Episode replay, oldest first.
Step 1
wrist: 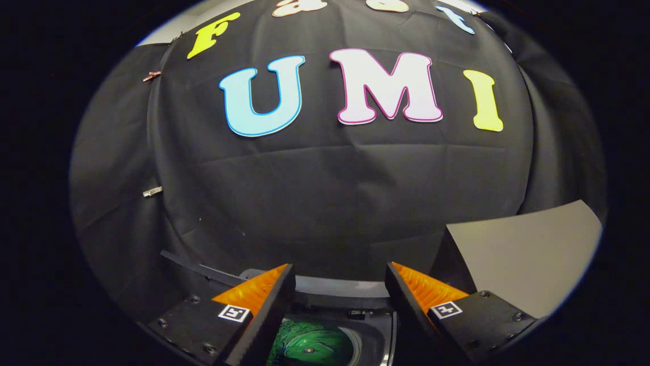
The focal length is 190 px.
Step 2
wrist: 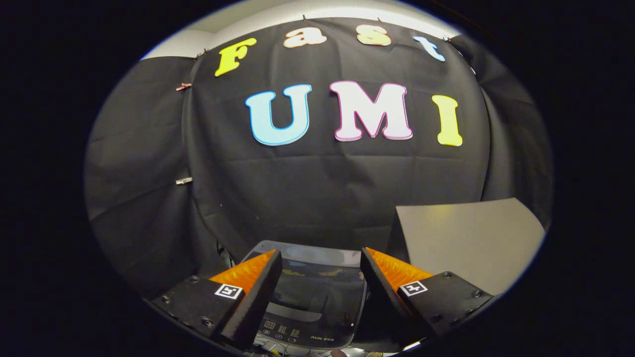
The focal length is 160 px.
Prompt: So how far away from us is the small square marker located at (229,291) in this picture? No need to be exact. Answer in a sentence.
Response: It's roughly 6 cm from the lens.

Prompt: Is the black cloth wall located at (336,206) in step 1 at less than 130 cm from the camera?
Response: Yep

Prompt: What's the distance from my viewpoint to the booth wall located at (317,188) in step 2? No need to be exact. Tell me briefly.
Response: Depth: 73 cm.

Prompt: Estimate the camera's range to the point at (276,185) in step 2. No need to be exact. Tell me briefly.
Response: About 74 cm.

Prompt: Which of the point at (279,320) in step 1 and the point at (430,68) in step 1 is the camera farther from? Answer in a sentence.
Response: The point at (430,68) in step 1 lies farther out.

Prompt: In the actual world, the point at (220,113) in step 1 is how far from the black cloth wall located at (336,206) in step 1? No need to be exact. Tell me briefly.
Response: 58 cm

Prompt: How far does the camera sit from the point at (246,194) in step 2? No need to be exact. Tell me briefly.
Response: Around 78 cm.

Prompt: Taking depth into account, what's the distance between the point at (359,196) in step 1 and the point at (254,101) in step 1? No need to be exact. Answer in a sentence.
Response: They're about 51 cm apart.

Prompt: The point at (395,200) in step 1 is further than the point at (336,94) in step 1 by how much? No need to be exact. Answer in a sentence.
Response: Depth difference is 8 cm.

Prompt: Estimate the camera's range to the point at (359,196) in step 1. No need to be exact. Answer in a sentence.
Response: The depth is 59 cm.

